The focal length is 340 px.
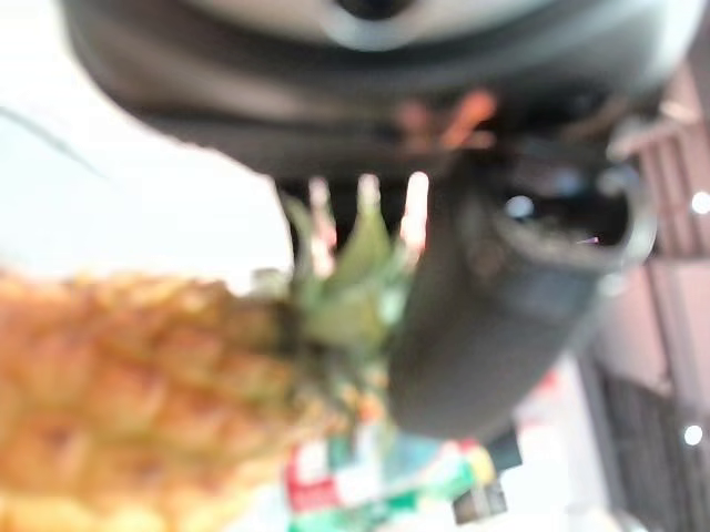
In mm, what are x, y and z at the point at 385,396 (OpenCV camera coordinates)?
(4, 30, 85)

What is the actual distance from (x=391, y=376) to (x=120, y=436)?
6.2 cm

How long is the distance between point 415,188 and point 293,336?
0.173ft

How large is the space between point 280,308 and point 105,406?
0.144 feet

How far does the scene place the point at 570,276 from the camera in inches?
1.83

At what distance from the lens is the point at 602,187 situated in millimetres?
55

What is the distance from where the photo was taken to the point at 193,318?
9.2cm

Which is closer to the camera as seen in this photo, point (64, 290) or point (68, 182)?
point (64, 290)

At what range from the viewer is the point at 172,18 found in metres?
0.044

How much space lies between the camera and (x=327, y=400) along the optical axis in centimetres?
8.6

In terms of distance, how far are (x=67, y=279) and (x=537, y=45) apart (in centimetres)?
11.6

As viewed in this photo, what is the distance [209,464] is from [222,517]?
0.050 feet

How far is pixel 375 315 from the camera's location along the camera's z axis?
0.311 ft

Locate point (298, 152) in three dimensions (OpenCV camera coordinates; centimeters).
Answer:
(-1.3, -2.4, 6.3)

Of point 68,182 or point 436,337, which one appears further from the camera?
point 68,182

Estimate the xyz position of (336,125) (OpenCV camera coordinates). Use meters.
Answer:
(-0.005, -0.025, 0.055)

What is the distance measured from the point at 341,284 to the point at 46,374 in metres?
0.070

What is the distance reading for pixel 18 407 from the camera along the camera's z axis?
0.225ft

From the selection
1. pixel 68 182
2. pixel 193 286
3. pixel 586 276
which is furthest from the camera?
pixel 68 182

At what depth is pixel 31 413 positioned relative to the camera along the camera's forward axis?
0.069m

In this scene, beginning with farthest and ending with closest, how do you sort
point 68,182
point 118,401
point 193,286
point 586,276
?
1. point 68,182
2. point 193,286
3. point 118,401
4. point 586,276

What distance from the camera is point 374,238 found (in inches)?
3.91

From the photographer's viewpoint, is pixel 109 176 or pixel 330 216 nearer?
pixel 330 216
